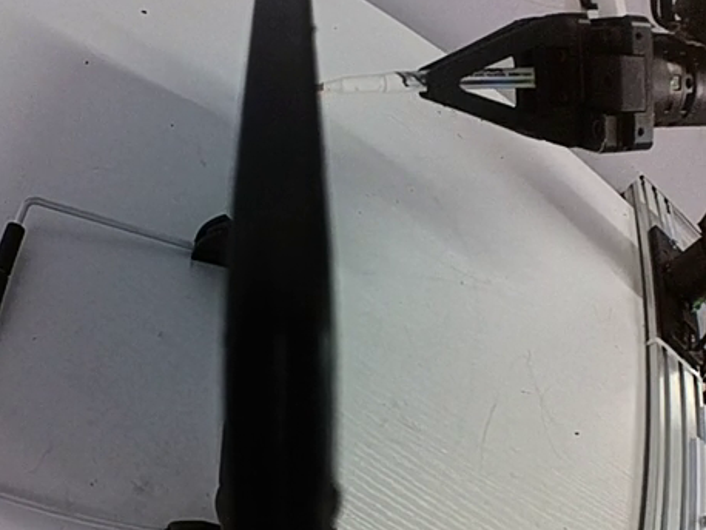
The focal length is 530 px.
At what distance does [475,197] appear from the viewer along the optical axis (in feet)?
1.488

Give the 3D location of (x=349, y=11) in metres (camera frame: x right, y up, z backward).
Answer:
(0.001, 0.297, -0.568)

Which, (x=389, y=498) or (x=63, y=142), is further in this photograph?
(x=63, y=142)

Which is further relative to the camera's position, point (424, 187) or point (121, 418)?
point (424, 187)

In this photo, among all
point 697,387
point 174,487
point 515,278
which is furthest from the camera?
point 697,387

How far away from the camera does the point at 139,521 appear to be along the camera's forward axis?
0.633 feet

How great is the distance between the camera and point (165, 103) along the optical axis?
0.342m

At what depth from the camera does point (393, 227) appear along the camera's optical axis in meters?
0.378

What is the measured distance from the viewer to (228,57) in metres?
0.409

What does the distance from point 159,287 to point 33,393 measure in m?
0.088

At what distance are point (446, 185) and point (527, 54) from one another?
0.207 meters

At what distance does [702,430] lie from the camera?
1.369 ft

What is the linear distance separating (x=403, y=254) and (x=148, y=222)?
0.174 meters

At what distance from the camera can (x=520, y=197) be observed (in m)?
0.494

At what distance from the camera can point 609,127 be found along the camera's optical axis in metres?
0.223

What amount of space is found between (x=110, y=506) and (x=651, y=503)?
0.381 m

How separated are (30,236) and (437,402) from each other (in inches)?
9.85

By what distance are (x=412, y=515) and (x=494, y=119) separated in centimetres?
20.7

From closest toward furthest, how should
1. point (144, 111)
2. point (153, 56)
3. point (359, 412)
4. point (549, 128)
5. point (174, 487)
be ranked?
point (174, 487) → point (549, 128) → point (359, 412) → point (144, 111) → point (153, 56)

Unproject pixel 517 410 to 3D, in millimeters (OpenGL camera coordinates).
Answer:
(112, -97, -334)

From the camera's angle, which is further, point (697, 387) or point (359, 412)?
point (697, 387)

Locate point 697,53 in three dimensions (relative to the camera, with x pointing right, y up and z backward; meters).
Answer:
(0.200, 0.118, -0.240)

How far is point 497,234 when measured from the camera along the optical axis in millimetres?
437
